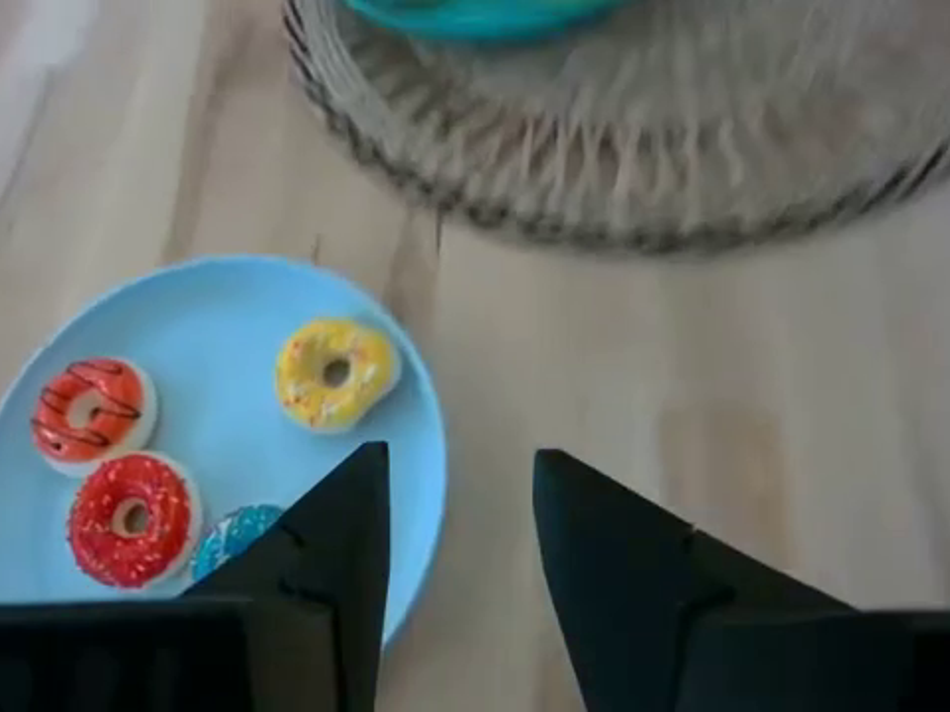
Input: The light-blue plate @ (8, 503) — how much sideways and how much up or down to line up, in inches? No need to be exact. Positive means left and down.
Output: (7, 3)
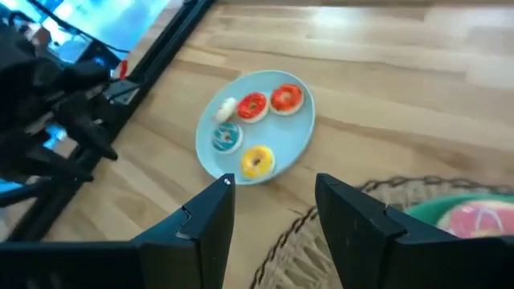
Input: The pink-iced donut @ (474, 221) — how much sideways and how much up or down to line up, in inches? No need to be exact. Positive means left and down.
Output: (-6, 3)
